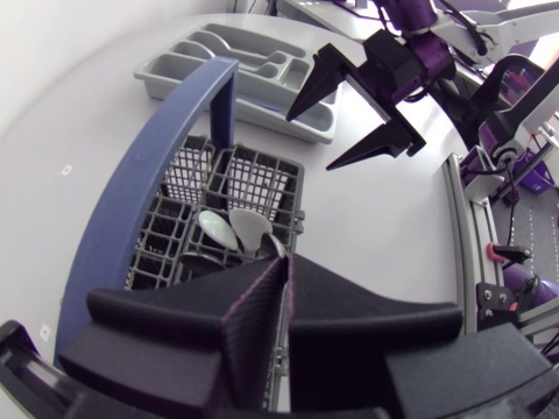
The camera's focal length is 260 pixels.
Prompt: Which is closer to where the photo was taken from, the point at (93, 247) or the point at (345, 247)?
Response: the point at (93, 247)

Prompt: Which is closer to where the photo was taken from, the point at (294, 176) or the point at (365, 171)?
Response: the point at (294, 176)

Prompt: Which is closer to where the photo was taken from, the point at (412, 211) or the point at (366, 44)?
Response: the point at (366, 44)

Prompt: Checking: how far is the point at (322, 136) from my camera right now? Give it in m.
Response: ~0.380 m

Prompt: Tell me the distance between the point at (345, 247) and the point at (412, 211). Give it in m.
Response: ~0.146 m

